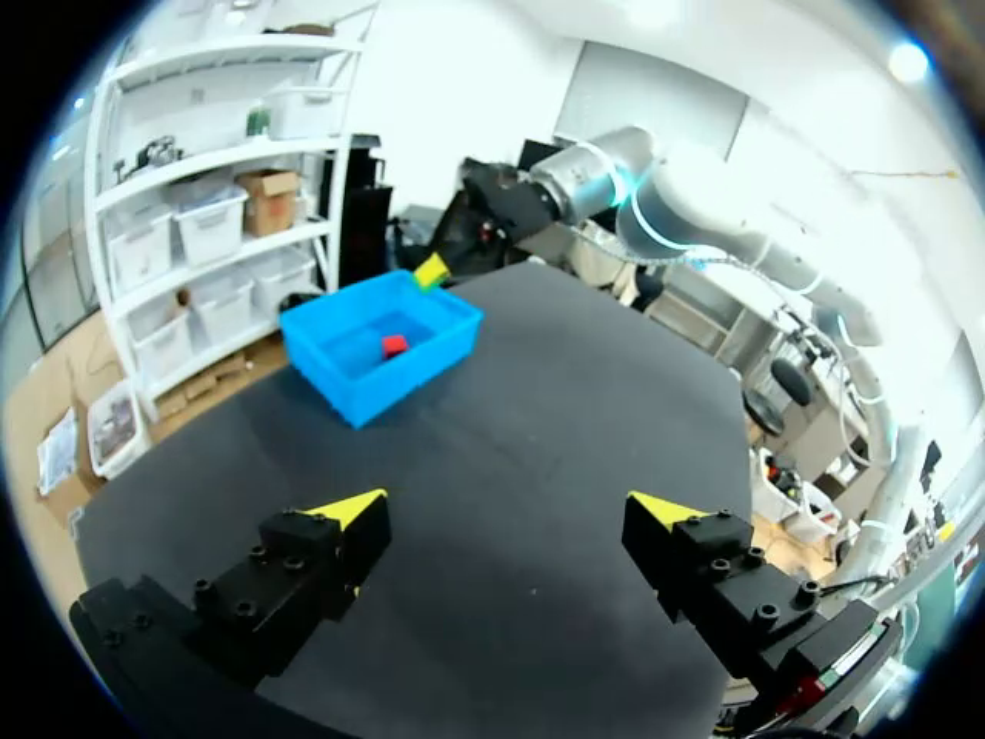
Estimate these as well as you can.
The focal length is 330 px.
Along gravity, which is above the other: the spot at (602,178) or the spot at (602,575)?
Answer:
The spot at (602,178)
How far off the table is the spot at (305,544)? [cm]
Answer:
Around 20.6cm
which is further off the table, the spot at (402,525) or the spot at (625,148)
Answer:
The spot at (625,148)
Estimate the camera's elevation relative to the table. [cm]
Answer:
Around 28.9cm
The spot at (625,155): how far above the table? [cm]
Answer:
Around 34.0cm
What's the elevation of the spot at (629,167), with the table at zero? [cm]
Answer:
Around 32.6cm
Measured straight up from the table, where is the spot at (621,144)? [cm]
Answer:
Around 35.4cm
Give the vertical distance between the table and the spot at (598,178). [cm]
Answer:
Around 29.3cm
